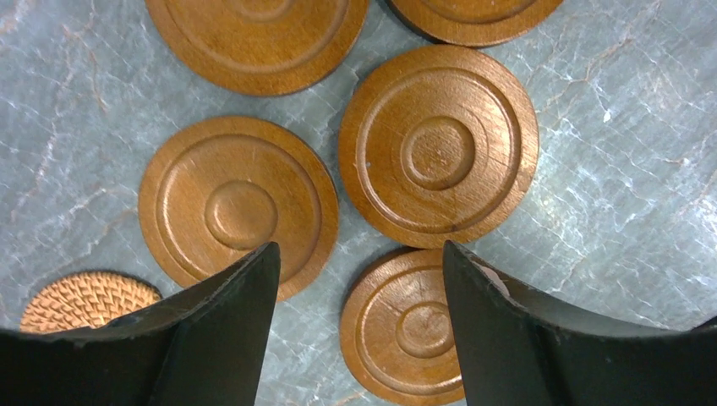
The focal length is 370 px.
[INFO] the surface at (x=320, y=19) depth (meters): 0.179
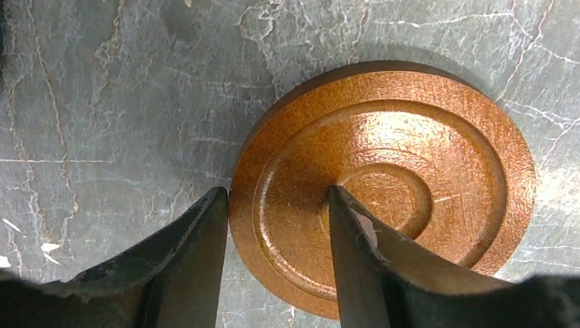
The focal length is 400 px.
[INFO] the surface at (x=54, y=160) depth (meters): 0.150
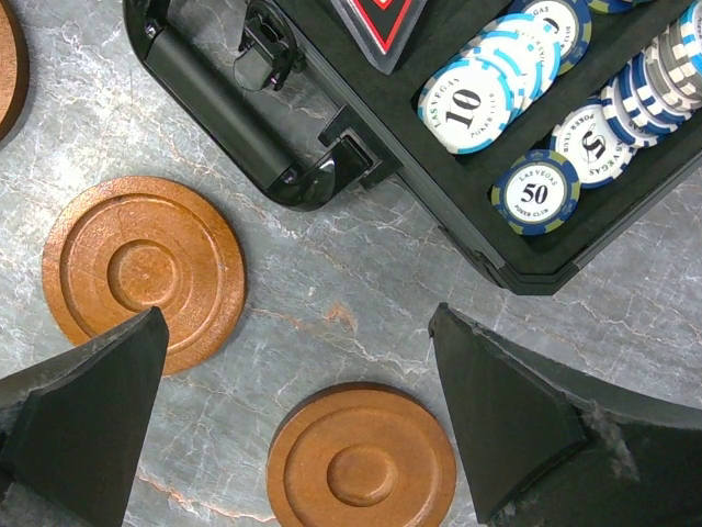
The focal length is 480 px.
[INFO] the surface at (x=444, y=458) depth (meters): 0.275
